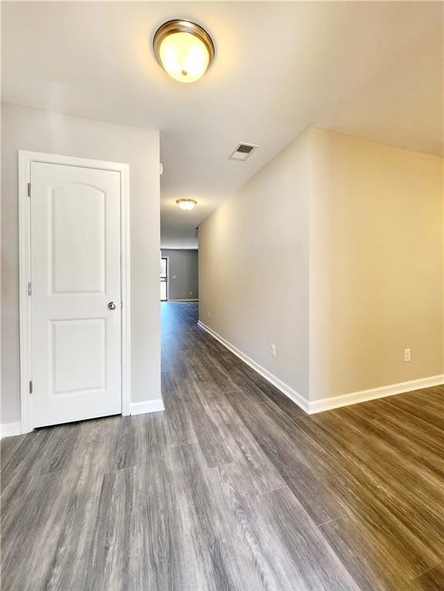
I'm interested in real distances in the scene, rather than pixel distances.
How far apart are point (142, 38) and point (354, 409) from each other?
3039mm

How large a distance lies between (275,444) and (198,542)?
819 mm

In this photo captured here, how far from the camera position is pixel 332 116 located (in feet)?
6.45

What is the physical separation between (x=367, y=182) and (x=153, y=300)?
7.47 ft

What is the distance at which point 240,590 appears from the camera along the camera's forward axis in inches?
35.9

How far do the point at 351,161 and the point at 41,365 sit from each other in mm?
3161

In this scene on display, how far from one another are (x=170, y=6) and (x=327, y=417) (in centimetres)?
282

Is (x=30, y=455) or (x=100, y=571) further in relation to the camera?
(x=30, y=455)

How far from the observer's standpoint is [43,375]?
190cm

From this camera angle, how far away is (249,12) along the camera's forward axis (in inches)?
46.9

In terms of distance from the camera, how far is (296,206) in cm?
232

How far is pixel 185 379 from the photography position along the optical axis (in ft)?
9.35

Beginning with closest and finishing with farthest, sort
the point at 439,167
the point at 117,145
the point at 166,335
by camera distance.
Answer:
the point at 117,145 < the point at 439,167 < the point at 166,335

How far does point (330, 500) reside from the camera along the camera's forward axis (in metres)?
1.30

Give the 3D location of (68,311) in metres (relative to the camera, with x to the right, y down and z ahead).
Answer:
(-1.21, 0.12, 1.95)

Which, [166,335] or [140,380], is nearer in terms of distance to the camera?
[140,380]

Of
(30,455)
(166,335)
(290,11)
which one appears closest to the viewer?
(290,11)

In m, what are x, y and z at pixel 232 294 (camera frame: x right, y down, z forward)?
(0.17, -0.02, 3.98)

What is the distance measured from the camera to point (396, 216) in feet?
8.10

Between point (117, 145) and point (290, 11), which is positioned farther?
point (117, 145)

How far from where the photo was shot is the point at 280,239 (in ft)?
8.52

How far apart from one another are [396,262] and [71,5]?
9.82 ft

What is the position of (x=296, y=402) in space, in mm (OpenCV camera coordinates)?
(700, 1004, 2318)
